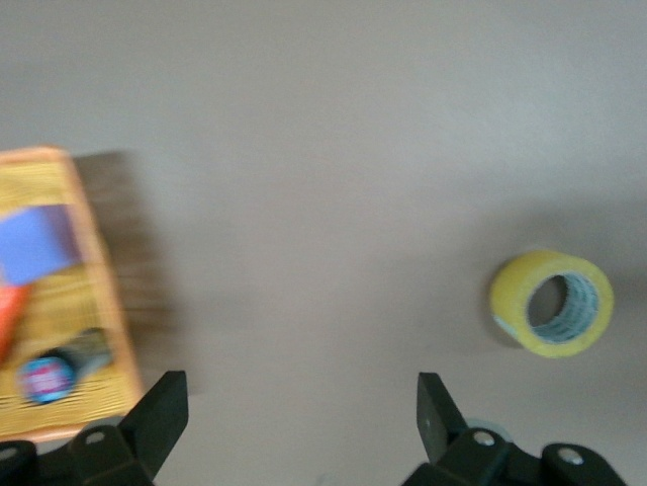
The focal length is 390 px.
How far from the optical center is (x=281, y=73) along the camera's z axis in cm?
40.8

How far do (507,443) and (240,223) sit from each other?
36.5 cm

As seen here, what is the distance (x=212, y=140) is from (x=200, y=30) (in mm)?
110

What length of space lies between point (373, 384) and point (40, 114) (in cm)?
46.8

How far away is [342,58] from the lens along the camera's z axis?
407mm

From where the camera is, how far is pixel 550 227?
44.0cm

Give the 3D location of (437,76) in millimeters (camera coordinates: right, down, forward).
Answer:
(117, -181, 412)

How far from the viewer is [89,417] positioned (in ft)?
1.33

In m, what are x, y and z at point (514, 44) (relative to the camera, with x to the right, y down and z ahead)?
(0.197, -0.214, 0.409)

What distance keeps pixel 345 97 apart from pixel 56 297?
0.38m

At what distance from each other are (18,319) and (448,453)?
0.49 metres

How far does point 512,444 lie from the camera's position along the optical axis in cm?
10.5

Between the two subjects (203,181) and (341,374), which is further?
(341,374)

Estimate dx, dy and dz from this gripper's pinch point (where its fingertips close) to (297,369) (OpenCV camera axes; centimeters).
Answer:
(-2.4, 8.0, 29.4)

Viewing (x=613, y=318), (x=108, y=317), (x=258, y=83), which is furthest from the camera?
(x=613, y=318)

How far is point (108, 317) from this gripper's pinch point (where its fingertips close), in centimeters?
28.3

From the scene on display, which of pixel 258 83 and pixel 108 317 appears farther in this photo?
pixel 258 83

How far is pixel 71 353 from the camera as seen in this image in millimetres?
373

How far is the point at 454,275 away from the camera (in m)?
0.45

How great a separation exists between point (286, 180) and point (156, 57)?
0.602 feet

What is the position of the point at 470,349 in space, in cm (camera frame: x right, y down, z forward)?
(17.0, 12.1, 46.0)

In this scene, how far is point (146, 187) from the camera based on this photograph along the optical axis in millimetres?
420

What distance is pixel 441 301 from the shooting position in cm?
45.0

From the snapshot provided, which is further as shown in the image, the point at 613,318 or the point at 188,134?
the point at 613,318

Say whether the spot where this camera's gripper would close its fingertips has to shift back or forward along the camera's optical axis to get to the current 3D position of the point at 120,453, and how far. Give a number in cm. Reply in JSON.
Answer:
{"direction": "back", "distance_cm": 6.7}

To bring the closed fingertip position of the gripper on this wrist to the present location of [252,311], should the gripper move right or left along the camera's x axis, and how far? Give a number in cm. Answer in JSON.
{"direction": "left", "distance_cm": 7.4}

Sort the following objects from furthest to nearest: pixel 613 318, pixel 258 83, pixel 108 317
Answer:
1. pixel 613 318
2. pixel 258 83
3. pixel 108 317
